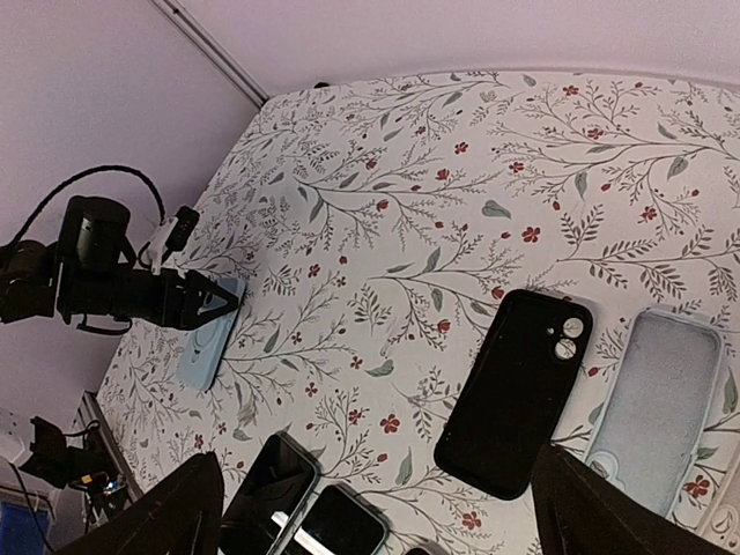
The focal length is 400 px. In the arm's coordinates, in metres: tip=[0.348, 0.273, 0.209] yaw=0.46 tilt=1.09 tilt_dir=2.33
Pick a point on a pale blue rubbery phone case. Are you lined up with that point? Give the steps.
Pale blue rubbery phone case: at (199, 361)
Where the gripper would land if it went straight down: (516, 480)
Gap right in the image ≈ -0.366 m
Gap up in the image ≈ 0.158 m
Image right, in the arm's axes = (cos(yaw), sin(yaw)) = (cos(0.46), sin(0.46)) = (0.896, 0.444)
Image up, in the arm's axes = (-sin(yaw), cos(yaw)) = (-0.444, 0.896)
Move = gap right × image right + gap up × image up = -0.366 × (0.896, 0.444) + 0.158 × (-0.444, 0.896) = (-0.398, -0.021) m
New position = tip + move = (0.348, 0.273) + (-0.398, -0.021) = (-0.050, 0.252) m
Length of the move = √((-0.398)² + (-0.021)²) = 0.399 m
Lined up (within 0.02 m)? 0.399 ≥ 0.02, so no
